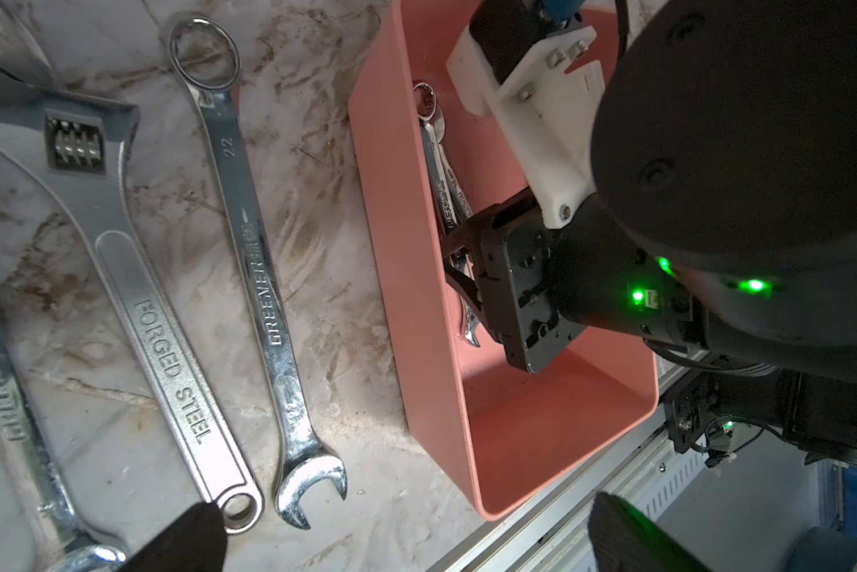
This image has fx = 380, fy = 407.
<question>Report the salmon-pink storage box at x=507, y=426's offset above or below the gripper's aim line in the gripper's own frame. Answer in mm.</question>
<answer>103 millimeters down.</answer>
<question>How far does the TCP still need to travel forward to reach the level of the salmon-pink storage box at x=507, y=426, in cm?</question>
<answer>Around 13.5 centimeters.</answer>
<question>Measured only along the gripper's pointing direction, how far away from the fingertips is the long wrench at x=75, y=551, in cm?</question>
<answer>Around 4.7 centimeters.</answer>
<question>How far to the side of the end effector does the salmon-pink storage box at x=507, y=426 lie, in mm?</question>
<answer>68 millimeters to the right.</answer>
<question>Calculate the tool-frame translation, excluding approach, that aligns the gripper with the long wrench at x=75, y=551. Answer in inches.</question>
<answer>6.1 inches to the left; 3.5 inches down.</answer>
